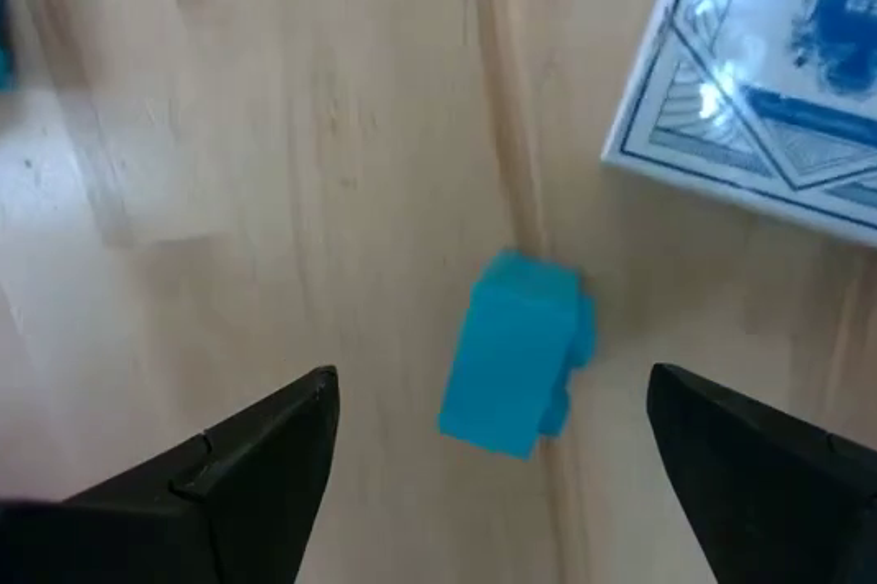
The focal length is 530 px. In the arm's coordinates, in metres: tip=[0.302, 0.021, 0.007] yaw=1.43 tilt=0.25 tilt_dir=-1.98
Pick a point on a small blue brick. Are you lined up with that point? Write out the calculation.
Small blue brick: at (513, 353)
Where the gripper would land: (497, 386)
Error right in the picture ≈ 0.005 m
Error up in the picture ≈ 0.011 m
Picture right, in the arm's axes = (cos(yaw), sin(yaw)) = (cos(1.43), sin(1.43)) = (0.140, 0.990)
Picture up, in the arm's axes = (-sin(yaw), cos(yaw)) = (-0.990, 0.140)
Move = error right × picture right + error up × picture up = 0.005 × (0.140, 0.990) + 0.011 × (-0.990, 0.140) = (-0.010, 0.006) m
Target = tip + move = (0.302, 0.021) + (-0.010, 0.006) = (0.292, 0.027) m
Distance to move = √((-0.010)² + 0.006²) = 0.012 m
Lined up (within 0.02 m)? 0.012 < 0.02, so yes
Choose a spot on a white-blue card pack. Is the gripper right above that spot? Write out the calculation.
White-blue card pack: at (807, 107)
Where the gripper would land: (497, 386)
Error right in the picture ≈ 0.050 m
Error up in the picture ≈ 0.055 m
Picture right, in the arm's axes = (cos(yaw), sin(yaw)) = (cos(1.43), sin(1.43)) = (0.140, 0.990)
Picture up, in the arm's axes = (-sin(yaw), cos(yaw)) = (-0.990, 0.140)
Move = error right × picture right + error up × picture up = 0.050 × (0.140, 0.990) + 0.055 × (-0.990, 0.140) = (-0.047, 0.057) m
Target = tip + move = (0.302, 0.021) + (-0.047, 0.057) = (0.255, 0.078) m
Distance to move = √((-0.047)² + 0.057²) = 0.074 m
Lined up (within 0.02 m)? 0.074 ≥ 0.02, so no
